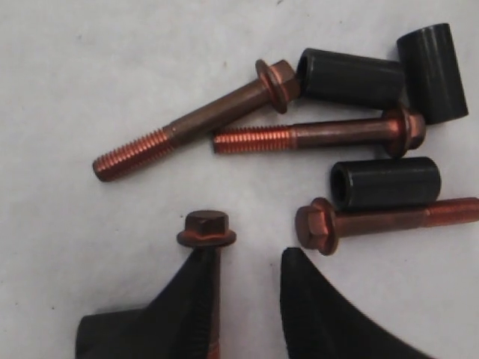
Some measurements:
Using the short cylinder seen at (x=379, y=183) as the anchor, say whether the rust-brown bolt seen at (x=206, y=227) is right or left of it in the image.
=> Left.
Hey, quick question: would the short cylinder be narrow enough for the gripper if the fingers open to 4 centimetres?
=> Yes.
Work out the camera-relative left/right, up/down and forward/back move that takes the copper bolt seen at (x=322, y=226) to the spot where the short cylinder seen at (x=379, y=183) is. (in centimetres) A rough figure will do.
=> 2 centimetres to the right; 1 centimetre up; 0 centimetres forward.
